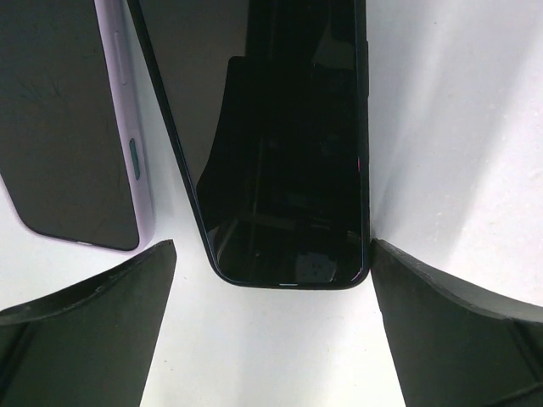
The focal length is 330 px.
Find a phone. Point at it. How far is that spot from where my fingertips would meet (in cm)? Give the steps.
Where the fingertips would meet: pixel (270, 245), depth ≈ 14.9 cm
Phone: pixel (260, 80), depth ≈ 11.4 cm
Forward = object depth - fingertip depth = 11.4 - 14.9 = -3.5 cm
Right of the fingertips ≈ -0.3 cm
Down from the fingertips ≈ -6.1 cm
Distance = √(forward² + right² + down²) = √((-3.5)² + (-0.3)² + (-6.1)²) = 7.0 cm
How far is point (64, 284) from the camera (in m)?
0.210
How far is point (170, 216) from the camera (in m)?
0.165
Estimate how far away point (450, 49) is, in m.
0.108
